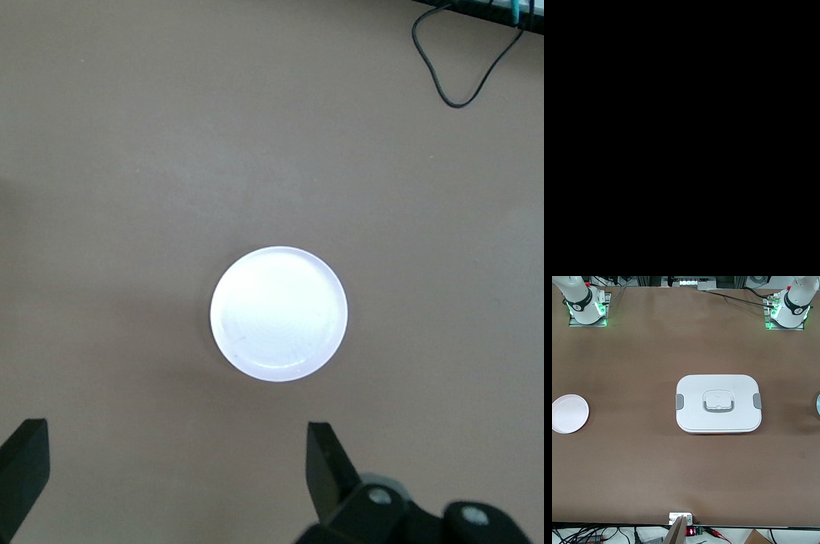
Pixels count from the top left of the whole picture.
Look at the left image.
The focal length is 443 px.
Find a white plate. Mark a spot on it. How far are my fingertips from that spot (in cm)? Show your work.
Where the fingertips would meet: pixel (182, 432), depth ≈ 16.4 cm
White plate: pixel (278, 314), depth ≈ 60.6 cm
Forward = object depth - fingertip depth = 60.6 - 16.4 = 44.2 cm
Right of the fingertips ≈ 10.3 cm
Down from the fingertips ≈ -0.2 cm
Distance = √(forward² + right² + down²) = √(44.2² + 10.3² + (-0.2)²) = 45.4 cm
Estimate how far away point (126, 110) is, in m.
0.589
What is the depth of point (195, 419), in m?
0.627
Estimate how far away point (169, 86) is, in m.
0.586
